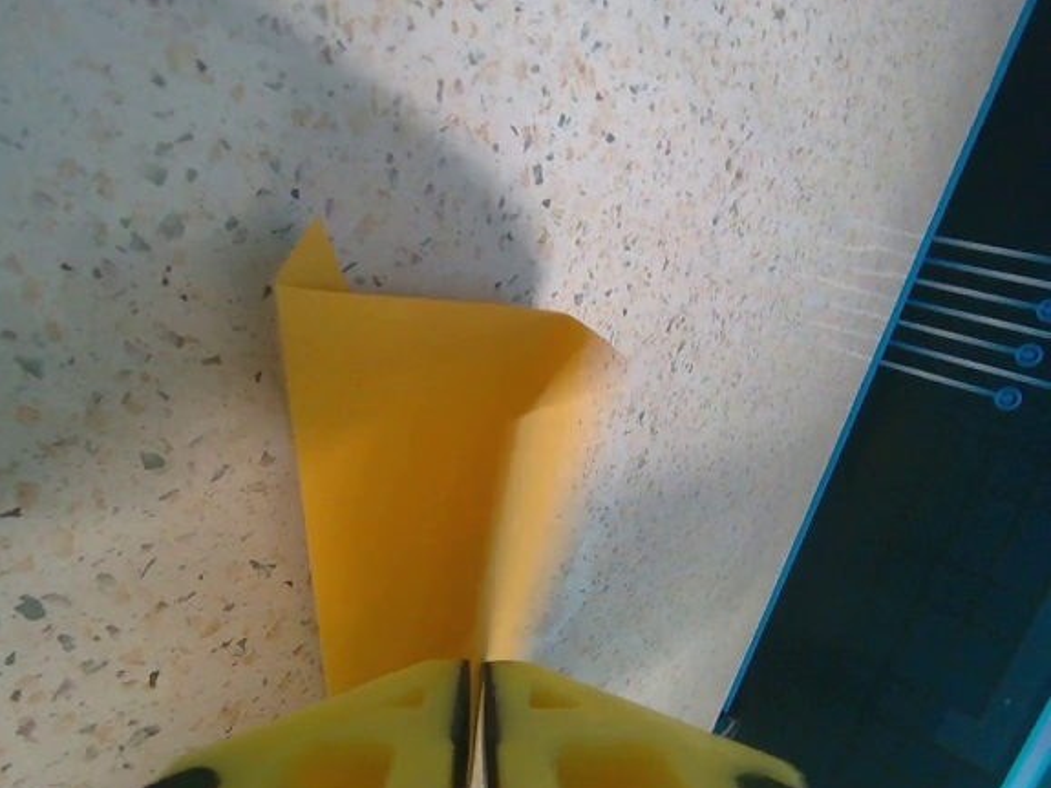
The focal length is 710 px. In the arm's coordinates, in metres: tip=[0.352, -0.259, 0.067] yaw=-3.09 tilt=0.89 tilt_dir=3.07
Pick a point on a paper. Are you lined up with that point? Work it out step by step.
Paper: pixel (439, 414)
Spot straight below the gripper: (228, 519)
Error right in the image ≈ 0.044 m
Error up in the image ≈ 0.005 m
Image right, in the arm's axes = (cos(yaw), sin(yaw)) = (cos(-3.09), sin(-3.09)) = (-0.999, -0.052)
Image up, in the arm's axes = (-sin(yaw), cos(yaw)) = (0.052, -0.999)
Move = error right × image right + error up × image up = 0.044 × (-0.999, -0.052) + 0.005 × (0.052, -0.999) = (-0.044, -0.007) m
New position = tip + move = (0.352, -0.259) + (-0.044, -0.007) = (0.308, -0.266) m
Length of the move = √((-0.044)² + (-0.007)²) = 0.045 m
Lined up (within 0.02 m)? 0.045 ≥ 0.02, so no
